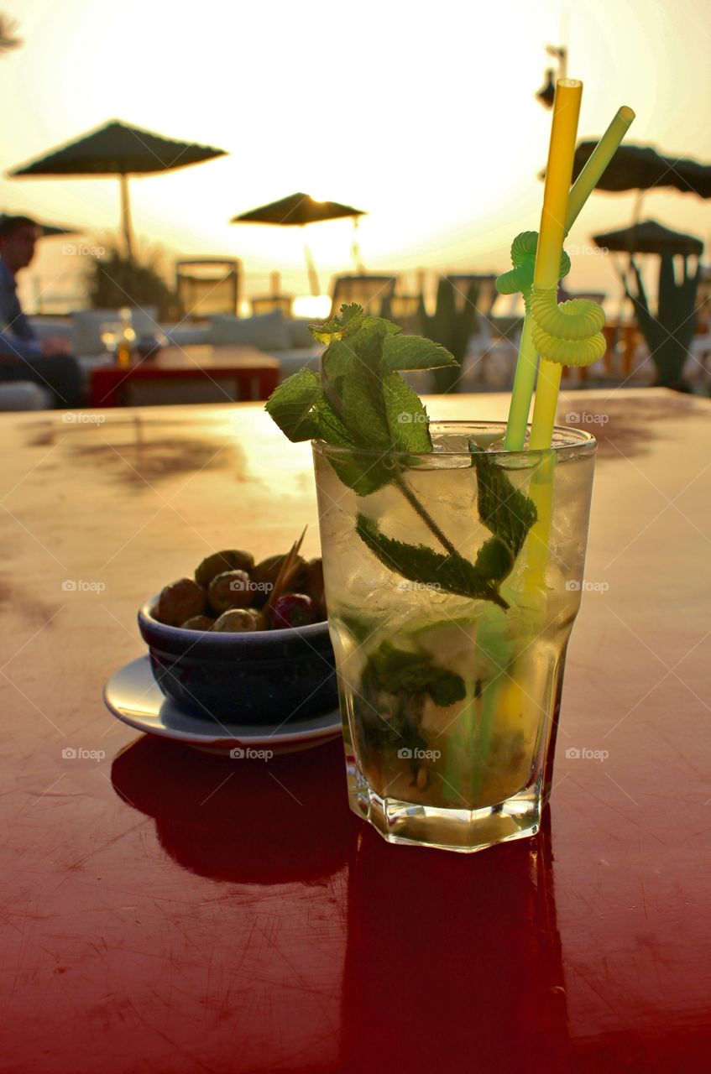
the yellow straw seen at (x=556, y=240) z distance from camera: 16.9 inches
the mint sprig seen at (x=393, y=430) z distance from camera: 17.8 inches
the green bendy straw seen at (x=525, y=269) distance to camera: 18.0 inches
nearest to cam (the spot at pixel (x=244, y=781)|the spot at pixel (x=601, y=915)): The spot at pixel (x=601, y=915)
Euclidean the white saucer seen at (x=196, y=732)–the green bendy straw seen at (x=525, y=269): 7.7 inches
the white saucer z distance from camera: 20.2 inches
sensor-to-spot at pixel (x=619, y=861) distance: 17.6 inches
